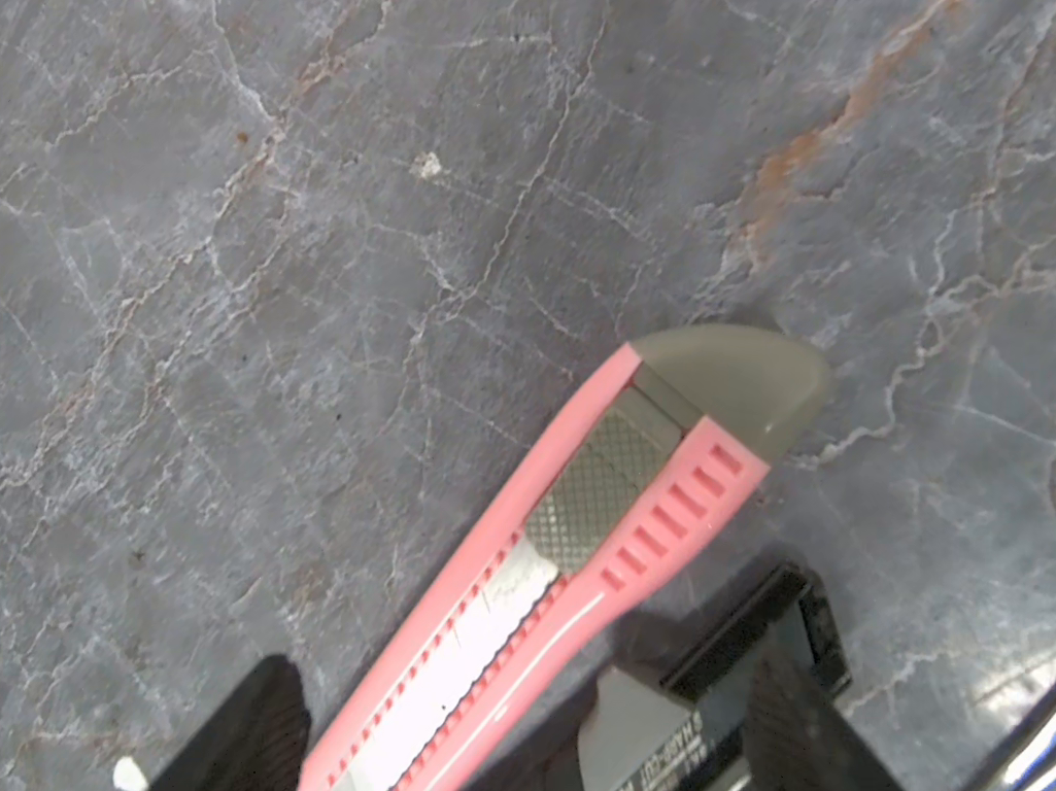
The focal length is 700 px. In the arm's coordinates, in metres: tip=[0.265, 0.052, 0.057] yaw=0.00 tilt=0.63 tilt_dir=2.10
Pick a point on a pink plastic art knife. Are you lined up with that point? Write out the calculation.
Pink plastic art knife: at (658, 447)
Spot straight below the gripper: (588, 603)
Error right in the picture ≈ 0.014 m
Error up in the picture ≈ 0.029 m
Picture right, in the arm's axes = (cos(yaw), sin(yaw)) = (cos(0.00), sin(0.00)) = (1.000, 0.000)
Picture up, in the arm's axes = (-sin(yaw), cos(yaw)) = (0.000, 1.000)
Move = error right × picture right + error up × picture up = 0.014 × (1.000, 0.000) + 0.029 × (0.000, 1.000) = (0.014, 0.029) m
Target = tip + move = (0.265, 0.052) + (0.014, 0.029) = (0.279, 0.081) m
Length of the move = √(0.014² + 0.029²) = 0.032 m
Lined up (within 0.02 m)? 0.032 ≥ 0.02, so no
